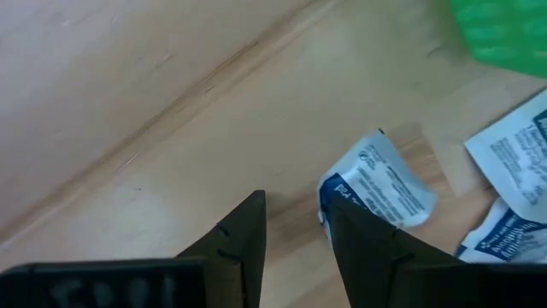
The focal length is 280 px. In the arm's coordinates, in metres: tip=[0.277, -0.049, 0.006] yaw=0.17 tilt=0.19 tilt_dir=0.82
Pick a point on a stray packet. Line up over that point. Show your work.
Stray packet: at (371, 178)
Spot straight below the gripper: (299, 200)
Gap right in the picture ≈ 0.029 m
Gap up in the picture ≈ 0.009 m
Picture right, in the arm's axes = (cos(yaw), sin(yaw)) = (cos(0.17), sin(0.17)) = (0.986, 0.169)
Picture up, in the arm's axes = (-sin(yaw), cos(yaw)) = (-0.169, 0.986)
Move = gap right × picture right + gap up × picture up = 0.029 × (0.986, 0.169) + 0.009 × (-0.169, 0.986) = (0.027, 0.014) m
New position = tip + move = (0.277, -0.049) + (0.027, 0.014) = (0.304, -0.035) m
Distance to move = √(0.027² + 0.014²) = 0.030 m
Lined up before the move (within 0.02 m)? 0.030 ≥ 0.02, so no
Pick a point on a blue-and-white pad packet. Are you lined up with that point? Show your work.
Blue-and-white pad packet: at (508, 239)
Spot straight below the gripper: (299, 200)
Gap right in the picture ≈ 0.094 m
Gap up in the picture ≈ -0.021 m
Picture right, in the arm's axes = (cos(yaw), sin(yaw)) = (cos(0.17), sin(0.17)) = (0.986, 0.169)
Picture up, in the arm's axes = (-sin(yaw), cos(yaw)) = (-0.169, 0.986)
Move = gap right × picture right + gap up × picture up = 0.094 × (0.986, 0.169) + (-0.021) × (-0.169, 0.986) = (0.096, -0.005) m
New position = tip + move = (0.277, -0.049) + (0.096, -0.005) = (0.373, -0.054) m
Distance to move = √(0.096² + (-0.005)²) = 0.096 m
Lined up (within 0.02 m)? 0.096 ≥ 0.02, so no
